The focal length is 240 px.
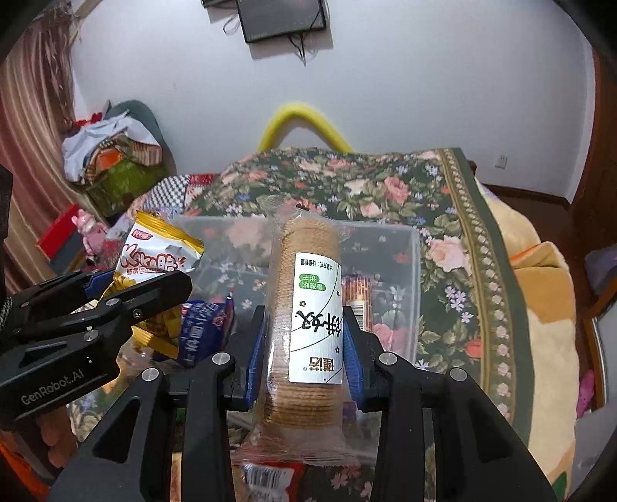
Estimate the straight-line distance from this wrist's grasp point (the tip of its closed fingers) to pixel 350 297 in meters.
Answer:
0.076

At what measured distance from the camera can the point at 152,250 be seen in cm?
12.2

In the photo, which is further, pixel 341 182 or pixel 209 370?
pixel 341 182

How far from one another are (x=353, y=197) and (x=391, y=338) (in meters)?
0.241

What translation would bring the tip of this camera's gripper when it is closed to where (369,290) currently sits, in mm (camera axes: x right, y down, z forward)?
(57, -7, 69)

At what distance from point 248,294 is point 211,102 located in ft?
4.343

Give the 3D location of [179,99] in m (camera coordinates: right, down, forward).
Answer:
(-0.730, -0.939, 1.064)

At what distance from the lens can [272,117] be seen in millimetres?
1137

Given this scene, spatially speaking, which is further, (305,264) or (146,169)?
(146,169)

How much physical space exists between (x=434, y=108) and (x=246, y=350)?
1.365 metres

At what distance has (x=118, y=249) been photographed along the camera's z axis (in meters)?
0.679

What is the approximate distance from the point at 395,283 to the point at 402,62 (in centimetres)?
118.4

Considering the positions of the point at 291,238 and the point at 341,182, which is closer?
the point at 291,238

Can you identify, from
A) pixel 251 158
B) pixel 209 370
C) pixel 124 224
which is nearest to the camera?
pixel 209 370

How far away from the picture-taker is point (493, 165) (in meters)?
1.044

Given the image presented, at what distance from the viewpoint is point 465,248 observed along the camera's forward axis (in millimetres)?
235

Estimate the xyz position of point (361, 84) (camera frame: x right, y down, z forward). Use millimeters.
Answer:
(299, -849, 932)

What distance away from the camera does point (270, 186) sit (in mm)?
392

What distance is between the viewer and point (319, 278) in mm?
109

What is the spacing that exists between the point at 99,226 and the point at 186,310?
92.3cm

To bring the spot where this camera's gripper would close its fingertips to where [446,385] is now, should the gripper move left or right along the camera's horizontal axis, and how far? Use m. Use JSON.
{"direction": "right", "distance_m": 0.047}

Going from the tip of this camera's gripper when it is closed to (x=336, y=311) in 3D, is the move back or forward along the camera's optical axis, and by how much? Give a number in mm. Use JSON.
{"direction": "back", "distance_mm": 26}

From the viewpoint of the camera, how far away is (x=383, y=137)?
1.126 metres

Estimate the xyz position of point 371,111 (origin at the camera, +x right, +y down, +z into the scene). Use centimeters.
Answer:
(35.9, -74.7, 102.8)

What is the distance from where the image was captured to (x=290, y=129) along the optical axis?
1.174 metres

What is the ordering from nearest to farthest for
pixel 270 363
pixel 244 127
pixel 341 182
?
1. pixel 270 363
2. pixel 341 182
3. pixel 244 127

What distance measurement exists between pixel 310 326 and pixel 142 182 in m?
1.560
